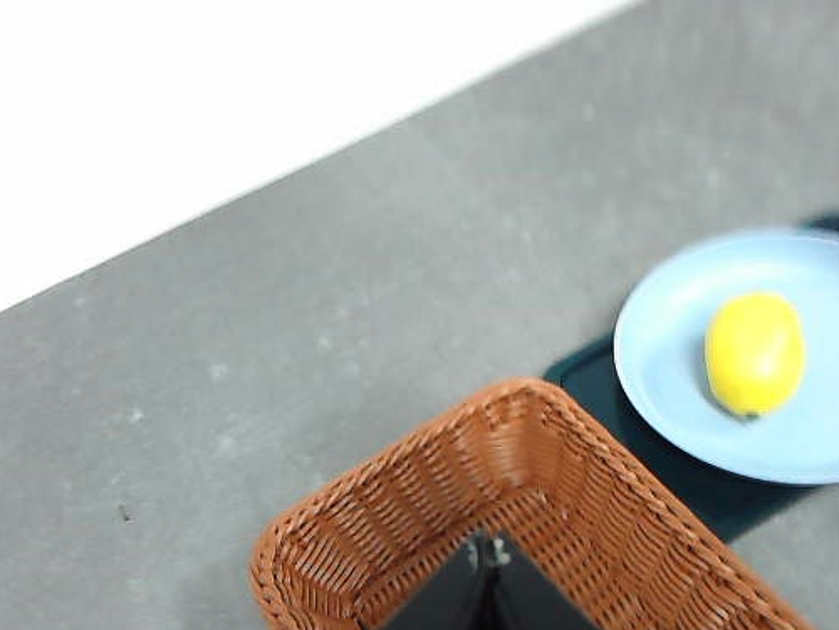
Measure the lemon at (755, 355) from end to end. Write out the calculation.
True size ≈ 7.5 cm
Edges: (755, 293), (755, 414)
Apparent size = 414 - 293 = 121 px
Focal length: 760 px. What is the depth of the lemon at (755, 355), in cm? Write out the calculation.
Distance = focal length × true size / apparent size = 760 × 7.5 / 121 = 47.1 cm
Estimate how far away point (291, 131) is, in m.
0.70
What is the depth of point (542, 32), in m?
0.79
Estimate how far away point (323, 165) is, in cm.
72.8
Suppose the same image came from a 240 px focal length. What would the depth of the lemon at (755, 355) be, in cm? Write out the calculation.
Distance = focal length × true size / apparent size = 240 × 7.5 / 121 = 14.9 cm
